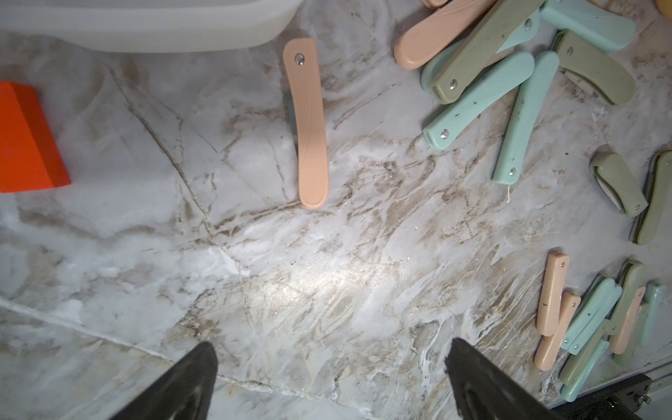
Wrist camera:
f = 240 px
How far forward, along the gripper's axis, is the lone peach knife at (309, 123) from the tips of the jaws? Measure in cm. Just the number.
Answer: 10.1
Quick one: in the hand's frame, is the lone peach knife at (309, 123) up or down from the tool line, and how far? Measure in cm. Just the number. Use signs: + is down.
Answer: -7.0
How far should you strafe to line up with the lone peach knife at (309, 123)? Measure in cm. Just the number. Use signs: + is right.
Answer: -1.4
